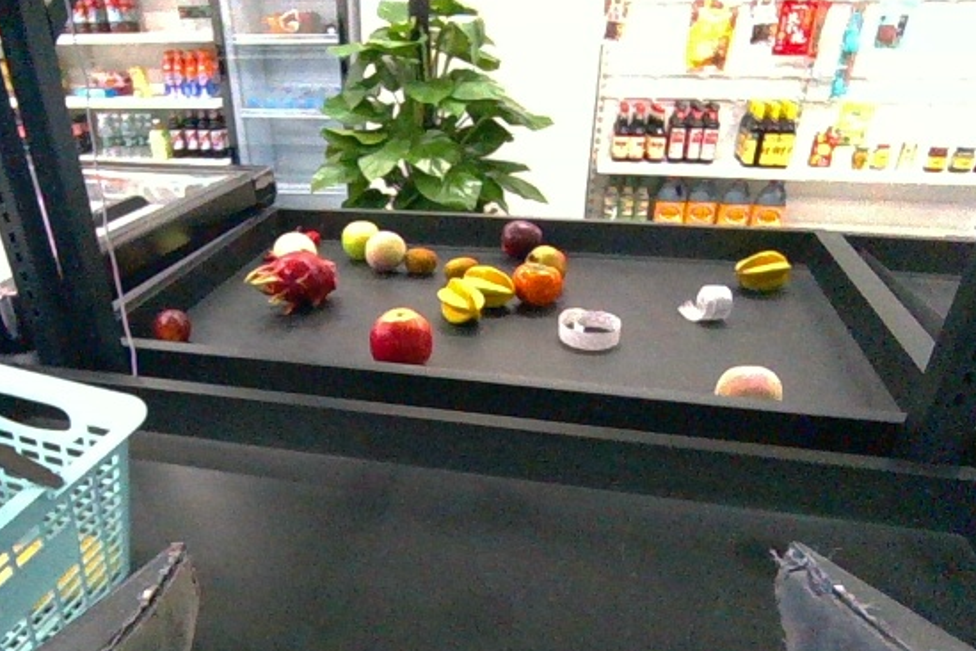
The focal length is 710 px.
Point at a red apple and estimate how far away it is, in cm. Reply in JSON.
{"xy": [402, 331], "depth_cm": 106.5}
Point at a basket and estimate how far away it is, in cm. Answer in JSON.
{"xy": [8, 557], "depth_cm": 46.1}
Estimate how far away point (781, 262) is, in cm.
130.1
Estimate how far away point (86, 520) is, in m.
0.543
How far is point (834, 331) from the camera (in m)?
1.151
